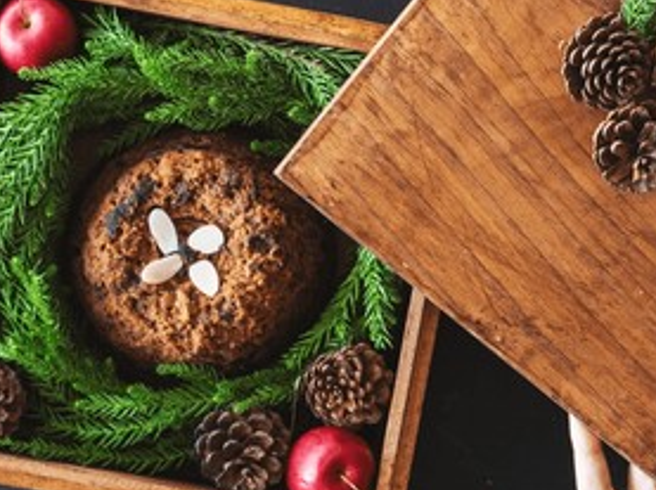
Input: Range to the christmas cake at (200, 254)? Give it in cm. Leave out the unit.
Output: 91.3
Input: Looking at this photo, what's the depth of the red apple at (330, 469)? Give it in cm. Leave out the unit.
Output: 91.2
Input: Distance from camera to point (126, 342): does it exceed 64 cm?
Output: Yes
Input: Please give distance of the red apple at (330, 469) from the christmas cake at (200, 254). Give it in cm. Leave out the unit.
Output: 12.2
